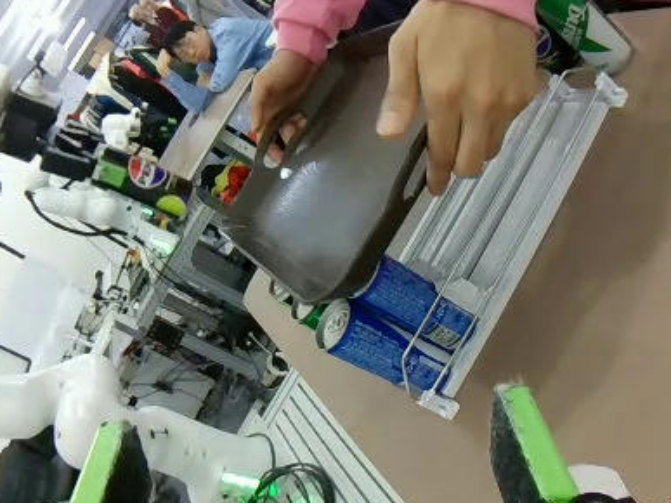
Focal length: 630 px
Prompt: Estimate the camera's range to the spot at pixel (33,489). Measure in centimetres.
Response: Roughly 269.0 centimetres

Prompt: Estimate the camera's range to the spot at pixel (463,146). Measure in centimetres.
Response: Roughly 40.8 centimetres

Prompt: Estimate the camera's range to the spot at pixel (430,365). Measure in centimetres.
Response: Roughly 59.8 centimetres

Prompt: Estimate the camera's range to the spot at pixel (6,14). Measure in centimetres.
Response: Roughly 421.9 centimetres

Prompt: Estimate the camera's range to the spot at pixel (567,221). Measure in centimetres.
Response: Roughly 58.7 centimetres

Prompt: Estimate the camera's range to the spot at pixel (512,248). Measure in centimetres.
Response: Roughly 62.9 centimetres

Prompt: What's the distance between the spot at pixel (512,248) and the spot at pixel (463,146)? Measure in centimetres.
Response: Roughly 25.1 centimetres

